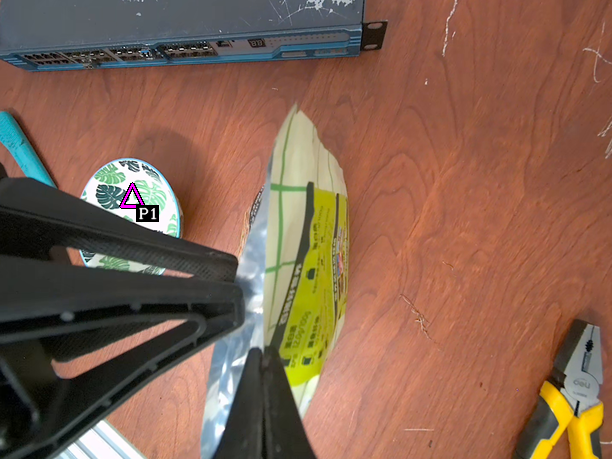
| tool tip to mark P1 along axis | 0.23 m |
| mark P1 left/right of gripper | Left |
